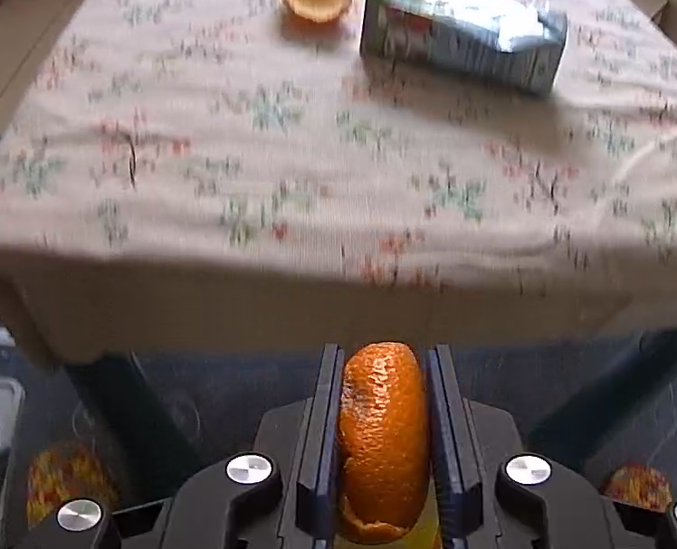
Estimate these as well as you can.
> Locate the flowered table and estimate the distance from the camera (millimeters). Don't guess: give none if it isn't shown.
<291, 175>, 251 mm
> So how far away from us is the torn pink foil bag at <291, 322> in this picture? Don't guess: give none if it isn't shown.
none
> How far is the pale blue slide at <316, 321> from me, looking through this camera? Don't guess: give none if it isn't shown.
none
